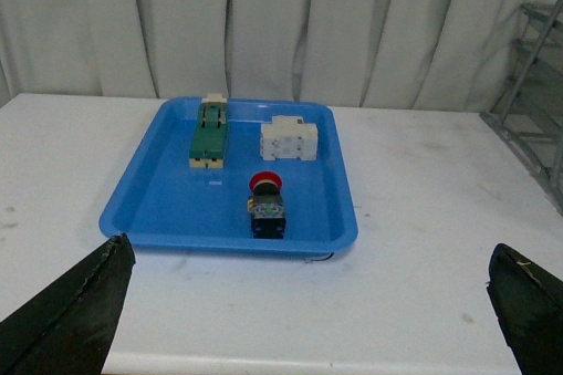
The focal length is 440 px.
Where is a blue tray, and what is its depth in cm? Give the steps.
Pixel: (154, 200)
Edges: (126, 168), (347, 183)
Apparent span = sqrt((347 - 126)^2 + (183 - 168)^2) = 222 px
True span ≈ 26.1 cm
Distance from the camera = focal length * true span / apparent span = 440 * 26.1 / 222 = 51.7 cm
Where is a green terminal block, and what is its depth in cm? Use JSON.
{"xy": [210, 131], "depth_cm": 60.6}
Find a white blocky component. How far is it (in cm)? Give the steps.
Pixel: (289, 141)
Edges: (261, 137), (317, 138)
Apparent span = sqrt((317 - 261)^2 + (138 - 137)^2) = 56 px
True span ≈ 7.6 cm
Distance from the camera = focal length * true span / apparent span = 440 * 7.6 / 56 = 59.7 cm
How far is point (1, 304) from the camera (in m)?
0.39
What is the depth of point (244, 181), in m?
0.56
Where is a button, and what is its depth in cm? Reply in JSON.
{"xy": [266, 202], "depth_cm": 47.2}
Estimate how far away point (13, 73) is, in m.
0.72
